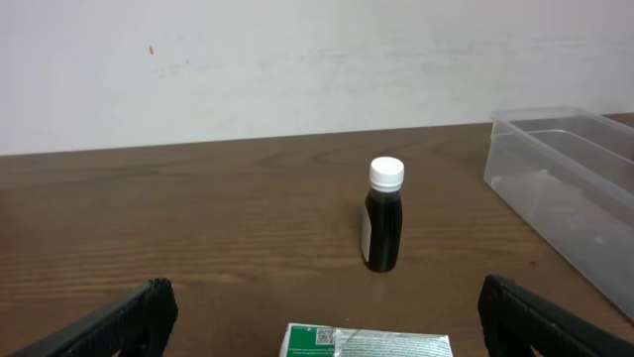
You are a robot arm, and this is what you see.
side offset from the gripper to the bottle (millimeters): right by 58
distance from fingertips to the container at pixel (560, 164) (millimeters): 325
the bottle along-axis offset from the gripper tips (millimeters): 175
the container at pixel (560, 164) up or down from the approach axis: down
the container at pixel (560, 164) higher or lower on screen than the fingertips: higher
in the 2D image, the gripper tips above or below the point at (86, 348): above
